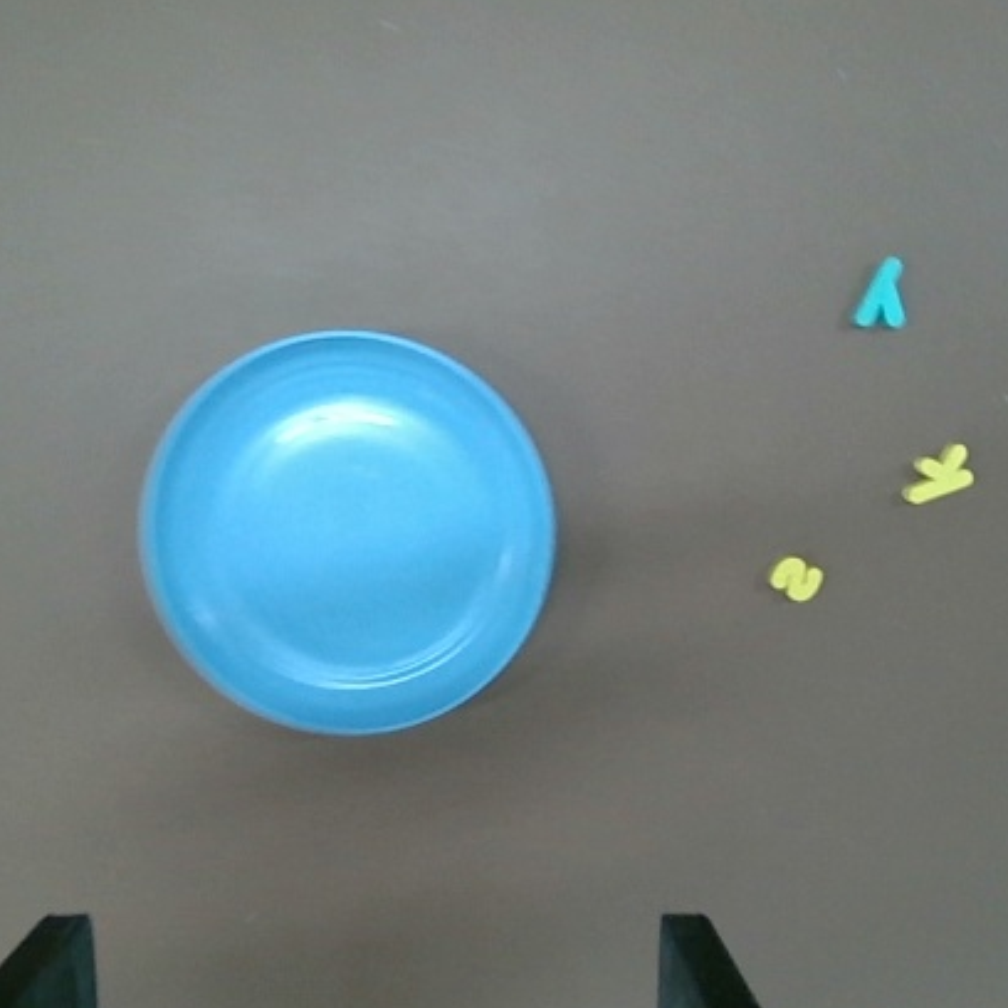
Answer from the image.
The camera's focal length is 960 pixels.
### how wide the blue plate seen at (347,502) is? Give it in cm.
19.8cm

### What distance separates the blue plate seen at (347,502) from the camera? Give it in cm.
47.7cm

